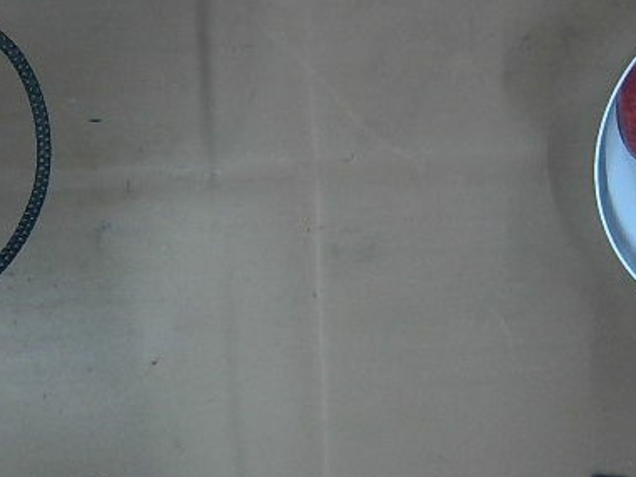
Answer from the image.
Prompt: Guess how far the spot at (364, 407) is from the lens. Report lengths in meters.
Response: 0.45 m.

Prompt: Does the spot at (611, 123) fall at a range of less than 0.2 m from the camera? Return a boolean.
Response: False

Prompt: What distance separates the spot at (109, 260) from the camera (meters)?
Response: 0.43 m.

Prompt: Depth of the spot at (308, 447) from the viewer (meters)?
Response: 0.45 m.

